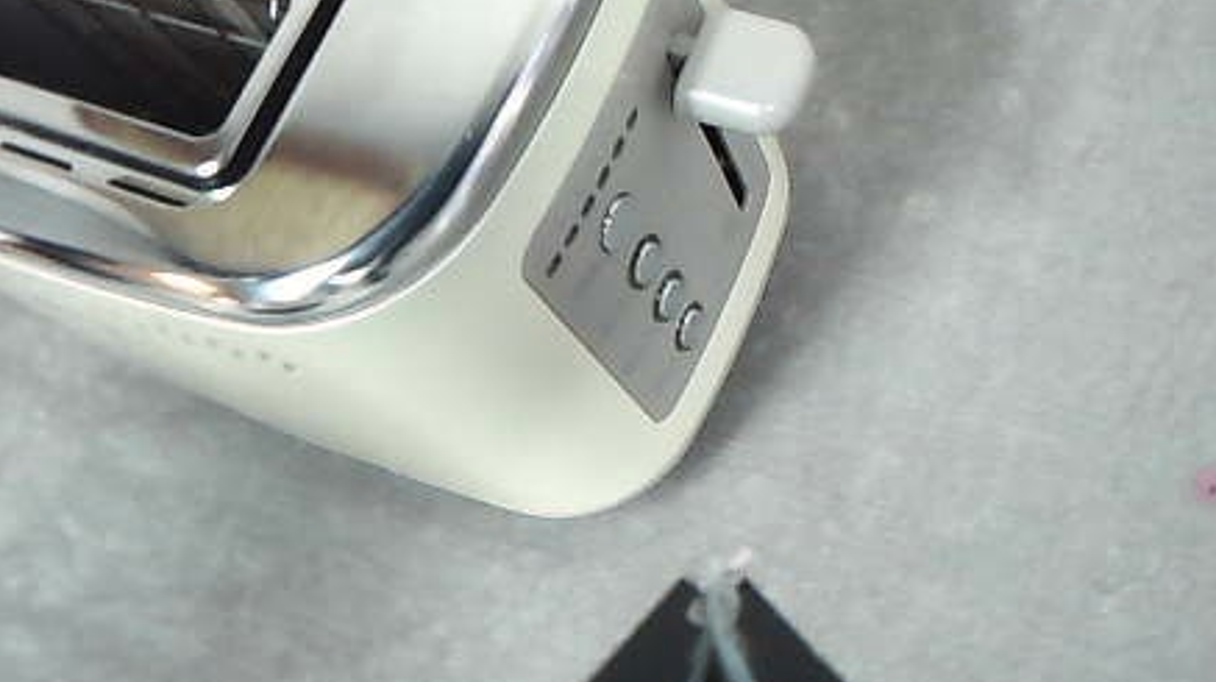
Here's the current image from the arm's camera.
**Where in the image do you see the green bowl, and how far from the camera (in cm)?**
I don't see any green bowl in this image.

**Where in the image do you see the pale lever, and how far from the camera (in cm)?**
<741, 70>, 28.4 cm

